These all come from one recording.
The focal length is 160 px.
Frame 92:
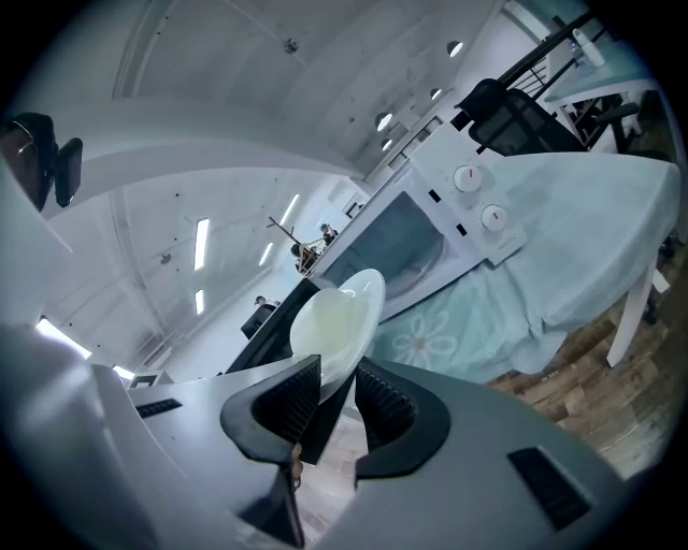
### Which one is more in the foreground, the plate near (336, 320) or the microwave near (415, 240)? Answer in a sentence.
Between the microwave near (415, 240) and the plate near (336, 320), the nearer to the camera turns out to be the plate.

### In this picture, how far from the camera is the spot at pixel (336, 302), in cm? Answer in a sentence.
Looking through the camera, the spot at pixel (336, 302) is about 13.0 centimetres away.

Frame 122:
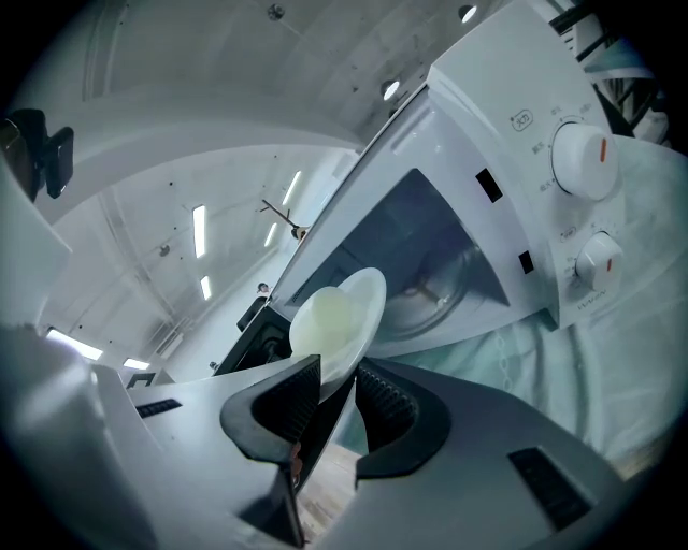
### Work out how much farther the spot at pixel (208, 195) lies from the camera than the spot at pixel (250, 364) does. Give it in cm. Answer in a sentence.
The additional distance from the camera to the spot at pixel (208, 195), beyond the spot at pixel (250, 364), is 219.0 centimetres.

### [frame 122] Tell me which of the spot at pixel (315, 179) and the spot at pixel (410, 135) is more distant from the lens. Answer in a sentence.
Of the spot at pixel (315, 179) and the spot at pixel (410, 135), the one farther from the camera is the spot at pixel (315, 179).

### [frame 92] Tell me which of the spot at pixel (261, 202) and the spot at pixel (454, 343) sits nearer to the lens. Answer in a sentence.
Comparing the spot at pixel (261, 202) with the spot at pixel (454, 343), the nearer to the camera is the spot at pixel (454, 343).

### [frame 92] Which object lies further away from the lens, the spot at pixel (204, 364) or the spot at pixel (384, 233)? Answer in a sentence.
Given the spot at pixel (204, 364) and the spot at pixel (384, 233), the farther one from the lens is the spot at pixel (204, 364).

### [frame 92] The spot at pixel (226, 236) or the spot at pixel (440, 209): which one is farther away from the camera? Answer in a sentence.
When the spot at pixel (226, 236) and the spot at pixel (440, 209) are compared by camera distance, the farther is the spot at pixel (226, 236).

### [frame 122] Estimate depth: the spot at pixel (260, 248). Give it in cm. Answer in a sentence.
The spot at pixel (260, 248) appears at a camera distance of 509.6 centimetres.

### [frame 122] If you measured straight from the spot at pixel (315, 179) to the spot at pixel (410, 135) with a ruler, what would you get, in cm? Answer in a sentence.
The real-world distance between the spot at pixel (315, 179) and the spot at pixel (410, 135) is approximately 573.1 centimetres.

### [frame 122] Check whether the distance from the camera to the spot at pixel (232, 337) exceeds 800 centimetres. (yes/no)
no

